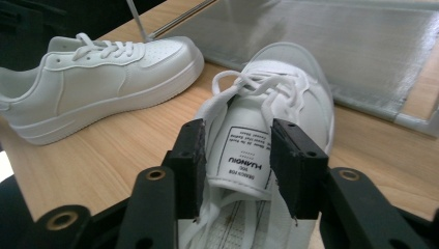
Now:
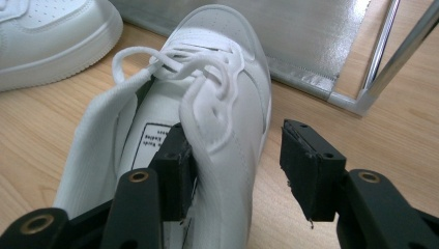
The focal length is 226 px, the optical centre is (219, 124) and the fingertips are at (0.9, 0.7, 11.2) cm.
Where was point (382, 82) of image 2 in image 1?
out of view
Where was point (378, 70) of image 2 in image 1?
out of view
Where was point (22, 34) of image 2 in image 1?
[138, 71]
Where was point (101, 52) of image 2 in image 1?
[187, 83]
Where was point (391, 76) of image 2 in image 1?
out of view
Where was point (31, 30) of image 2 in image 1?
[144, 68]
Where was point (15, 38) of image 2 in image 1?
[134, 74]
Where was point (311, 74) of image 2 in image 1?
[375, 98]
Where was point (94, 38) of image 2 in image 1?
[183, 73]
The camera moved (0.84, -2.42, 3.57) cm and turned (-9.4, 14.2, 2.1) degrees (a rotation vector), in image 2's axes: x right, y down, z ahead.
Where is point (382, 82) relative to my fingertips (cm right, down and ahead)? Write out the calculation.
Match in image 1: out of view, so can't triangulate
Depth: about 17.7 cm
Right of the camera: about 13.0 cm
Down from the camera: about -3.3 cm
Offset = (right, down, depth) - fingertips = (13.0, -3.3, 17.7) - (0.9, 0.7, 11.2) = (12.1, -4.0, 6.5) cm
Between the fingers? no
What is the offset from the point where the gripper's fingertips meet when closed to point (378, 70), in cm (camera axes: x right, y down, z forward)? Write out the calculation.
Match in image 1: out of view, so can't triangulate
Depth: about 23.9 cm
Right of the camera: about 17.1 cm
Down from the camera: about -5.8 cm
Offset = (right, down, depth) - fingertips = (17.1, -5.8, 23.9) - (0.9, 0.7, 11.2) = (16.2, -6.5, 12.7) cm
Between the fingers? no
